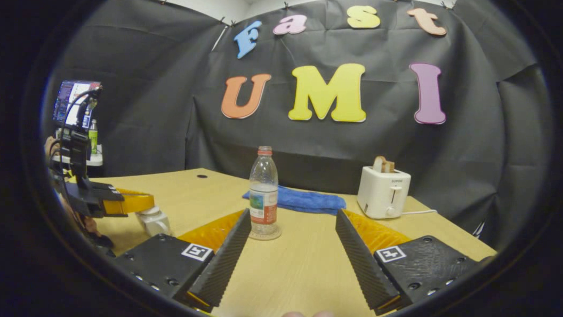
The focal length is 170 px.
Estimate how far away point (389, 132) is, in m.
0.594
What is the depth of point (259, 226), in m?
0.324
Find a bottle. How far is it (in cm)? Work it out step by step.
Position in the image: (264, 191)
Edge pixels: (249, 193), (278, 192)
Size in the image = sqrt((278 - 249)^2 + (193 - 192)^2) = 29 px
Physical size: about 5.9 cm
Distance from the camera = focal length * physical size / size in the image = 170 * 5.9 / 29 = 34.6 cm
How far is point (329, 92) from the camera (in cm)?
73.7
